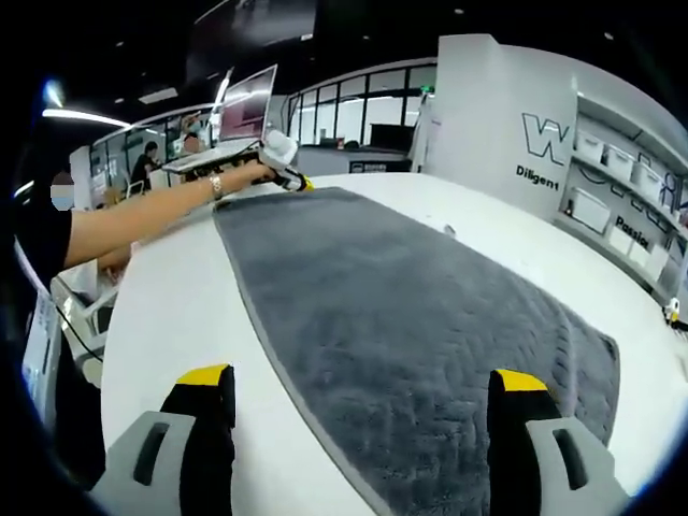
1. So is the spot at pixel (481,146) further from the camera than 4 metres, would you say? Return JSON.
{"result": false}
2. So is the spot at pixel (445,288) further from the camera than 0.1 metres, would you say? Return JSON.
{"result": true}
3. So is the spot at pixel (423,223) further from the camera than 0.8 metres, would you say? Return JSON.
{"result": false}
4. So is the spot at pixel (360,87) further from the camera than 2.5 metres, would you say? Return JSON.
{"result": true}
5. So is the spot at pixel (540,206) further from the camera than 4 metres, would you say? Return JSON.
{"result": false}
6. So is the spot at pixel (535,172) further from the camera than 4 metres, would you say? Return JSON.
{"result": false}
